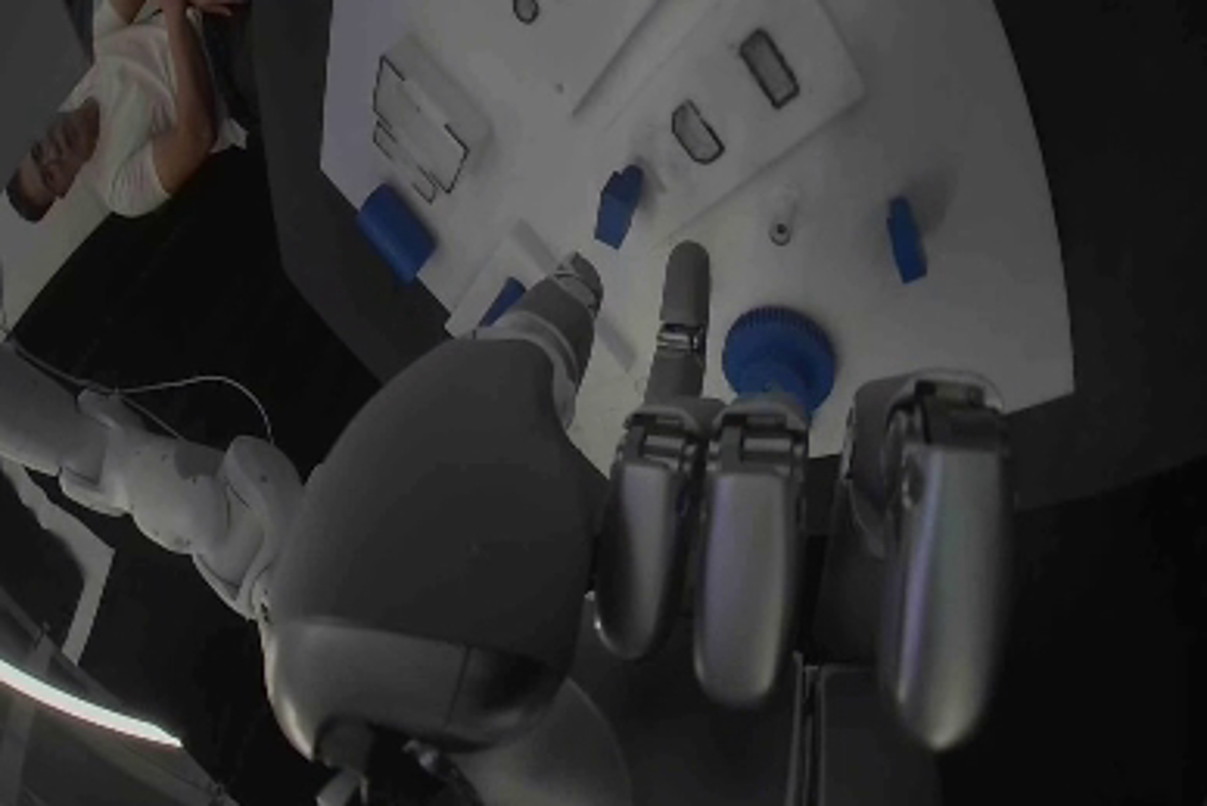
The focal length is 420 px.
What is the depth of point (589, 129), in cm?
18.7
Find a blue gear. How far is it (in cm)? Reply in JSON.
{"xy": [788, 353], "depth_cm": 19.1}
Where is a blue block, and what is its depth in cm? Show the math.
Pixel: (387, 222)
Edges: (368, 199), (422, 264)
Size in the image = sqrt((422 - 368)^2 + (264 - 199)^2) = 85 px
True size: about 5.6 cm
Depth = focal length * true size / size in the image = 420 * 5.6 / 85 = 27.7 cm
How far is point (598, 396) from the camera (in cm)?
31.7
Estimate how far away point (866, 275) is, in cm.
15.8
